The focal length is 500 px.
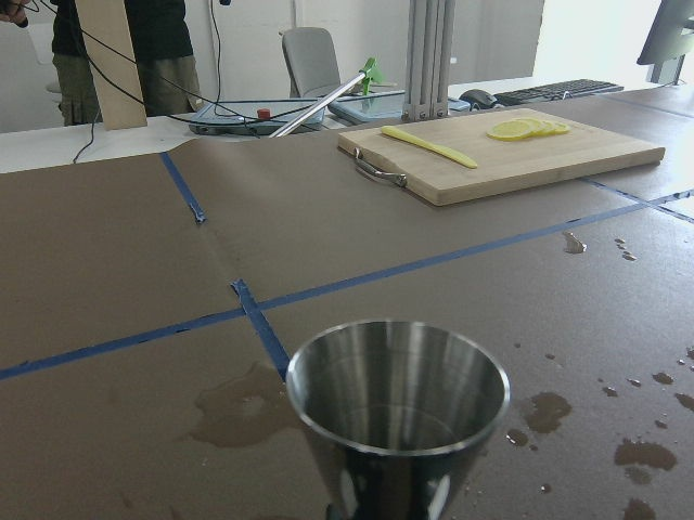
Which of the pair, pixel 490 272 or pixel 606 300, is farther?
pixel 490 272

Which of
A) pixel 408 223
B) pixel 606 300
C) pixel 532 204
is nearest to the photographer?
pixel 606 300

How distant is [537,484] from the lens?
22.3cm

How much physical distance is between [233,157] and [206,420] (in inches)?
17.27

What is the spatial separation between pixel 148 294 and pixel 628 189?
0.481 meters

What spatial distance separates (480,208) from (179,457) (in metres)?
0.356

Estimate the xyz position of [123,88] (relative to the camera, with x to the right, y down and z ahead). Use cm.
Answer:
(-50.3, -39.2, 112.8)

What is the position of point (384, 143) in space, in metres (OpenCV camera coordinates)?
(0.045, -0.148, 0.623)

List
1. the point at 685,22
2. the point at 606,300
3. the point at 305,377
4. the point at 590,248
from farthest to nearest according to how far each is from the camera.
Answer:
the point at 685,22
the point at 590,248
the point at 606,300
the point at 305,377

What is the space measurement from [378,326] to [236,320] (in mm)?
159

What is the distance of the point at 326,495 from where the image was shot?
0.719 feet

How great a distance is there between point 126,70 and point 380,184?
2.775 feet

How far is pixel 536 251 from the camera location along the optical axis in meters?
0.410

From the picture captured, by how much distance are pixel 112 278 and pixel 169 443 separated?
180mm

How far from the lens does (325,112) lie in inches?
50.98

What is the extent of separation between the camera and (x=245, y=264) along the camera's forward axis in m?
0.397

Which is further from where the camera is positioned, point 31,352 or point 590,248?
point 590,248

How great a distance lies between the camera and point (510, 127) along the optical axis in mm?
655

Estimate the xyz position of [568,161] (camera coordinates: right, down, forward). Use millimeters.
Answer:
(244, -112, 557)

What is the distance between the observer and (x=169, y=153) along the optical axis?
25.50 inches

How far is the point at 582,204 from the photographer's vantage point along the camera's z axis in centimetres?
49.7

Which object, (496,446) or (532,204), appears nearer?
(496,446)

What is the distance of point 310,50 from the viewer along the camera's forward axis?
6.830 ft
